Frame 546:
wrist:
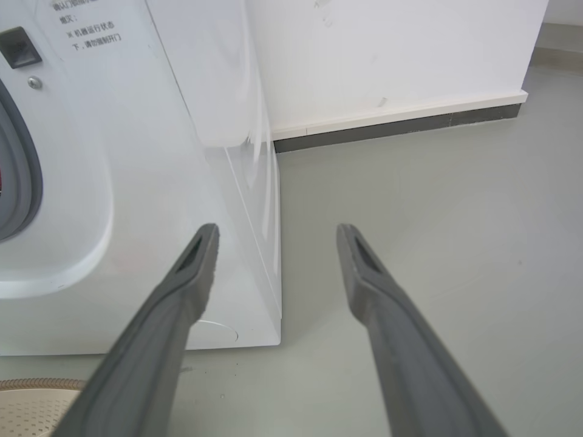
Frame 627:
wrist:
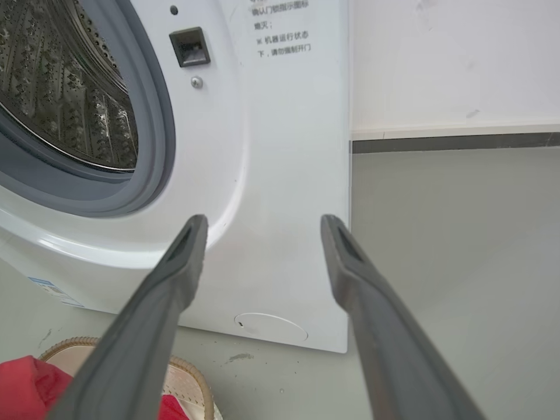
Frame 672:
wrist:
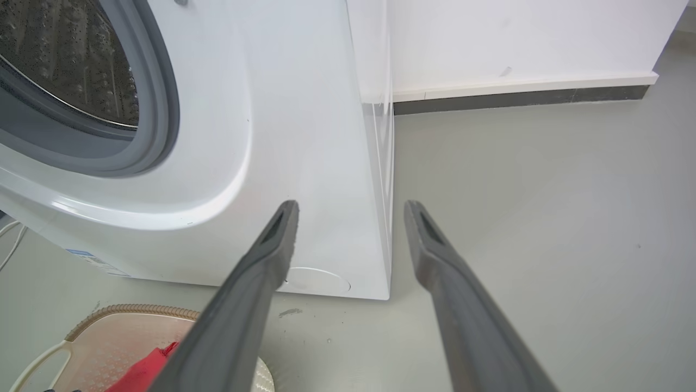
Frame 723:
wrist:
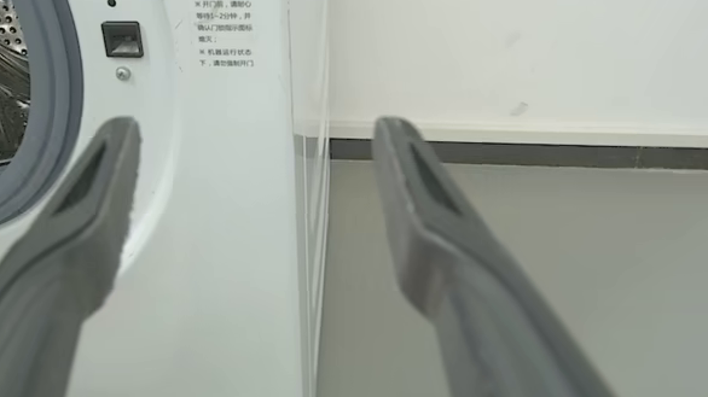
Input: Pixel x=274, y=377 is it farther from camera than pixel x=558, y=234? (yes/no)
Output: no
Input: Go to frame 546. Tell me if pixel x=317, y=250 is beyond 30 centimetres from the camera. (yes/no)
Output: yes
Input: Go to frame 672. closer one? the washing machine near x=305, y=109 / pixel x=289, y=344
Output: the washing machine near x=305, y=109
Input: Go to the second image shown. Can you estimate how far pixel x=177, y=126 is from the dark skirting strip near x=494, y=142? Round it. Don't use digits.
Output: eighty-five centimetres
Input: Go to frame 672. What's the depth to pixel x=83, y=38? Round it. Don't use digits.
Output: forty-eight centimetres
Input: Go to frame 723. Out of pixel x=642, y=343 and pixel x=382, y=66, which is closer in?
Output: pixel x=642, y=343
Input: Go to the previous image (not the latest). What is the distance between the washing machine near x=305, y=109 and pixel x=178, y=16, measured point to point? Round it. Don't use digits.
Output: ten centimetres
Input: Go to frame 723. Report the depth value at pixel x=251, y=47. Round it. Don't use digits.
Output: thirty centimetres
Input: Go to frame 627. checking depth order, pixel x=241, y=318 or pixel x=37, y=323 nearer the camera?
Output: pixel x=241, y=318
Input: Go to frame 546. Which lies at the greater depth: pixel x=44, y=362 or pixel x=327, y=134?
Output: pixel x=327, y=134
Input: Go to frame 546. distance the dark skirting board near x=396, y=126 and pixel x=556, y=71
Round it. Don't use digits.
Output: sixty-three centimetres
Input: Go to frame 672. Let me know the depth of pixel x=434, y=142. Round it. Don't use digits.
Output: seventy-three centimetres
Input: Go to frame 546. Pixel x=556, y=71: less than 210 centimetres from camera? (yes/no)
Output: yes
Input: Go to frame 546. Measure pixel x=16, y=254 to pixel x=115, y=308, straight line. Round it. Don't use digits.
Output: thirteen centimetres
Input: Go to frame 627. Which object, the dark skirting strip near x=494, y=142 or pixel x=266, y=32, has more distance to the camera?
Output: the dark skirting strip near x=494, y=142
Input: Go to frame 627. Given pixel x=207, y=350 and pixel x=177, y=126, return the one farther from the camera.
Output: pixel x=207, y=350
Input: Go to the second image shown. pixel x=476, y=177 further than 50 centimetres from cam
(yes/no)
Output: yes
